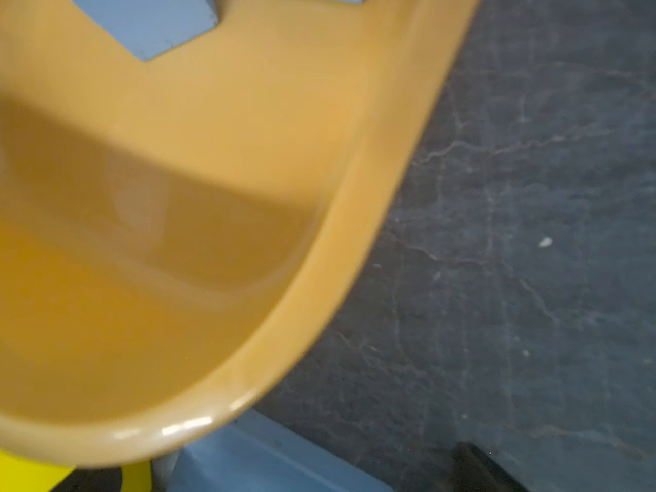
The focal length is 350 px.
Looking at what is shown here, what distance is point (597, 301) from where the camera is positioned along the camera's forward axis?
98 millimetres

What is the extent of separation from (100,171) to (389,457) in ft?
0.420

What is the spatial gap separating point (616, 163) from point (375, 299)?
0.069 meters

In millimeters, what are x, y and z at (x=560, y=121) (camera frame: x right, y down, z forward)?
(60, -30, 101)

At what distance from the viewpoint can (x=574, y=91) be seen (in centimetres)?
10.2

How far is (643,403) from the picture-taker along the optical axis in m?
0.096

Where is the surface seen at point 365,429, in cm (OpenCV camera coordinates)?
(1.1, 5.1, 10.2)

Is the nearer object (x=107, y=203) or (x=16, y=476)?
(x=16, y=476)

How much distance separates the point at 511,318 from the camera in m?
0.100

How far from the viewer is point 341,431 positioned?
0.337 ft

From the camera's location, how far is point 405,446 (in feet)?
0.330

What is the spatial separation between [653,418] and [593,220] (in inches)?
1.90

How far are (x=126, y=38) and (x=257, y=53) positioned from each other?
0.040 m

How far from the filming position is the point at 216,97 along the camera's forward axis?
10.9 centimetres

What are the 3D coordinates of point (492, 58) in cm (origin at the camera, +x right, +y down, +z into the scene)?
(4.4, -4.8, 10.4)

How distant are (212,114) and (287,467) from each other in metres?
0.100

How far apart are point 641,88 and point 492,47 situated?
1.45 inches

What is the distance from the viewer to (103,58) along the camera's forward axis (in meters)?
0.115

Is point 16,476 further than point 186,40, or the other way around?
point 186,40

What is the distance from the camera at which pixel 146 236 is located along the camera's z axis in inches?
4.25
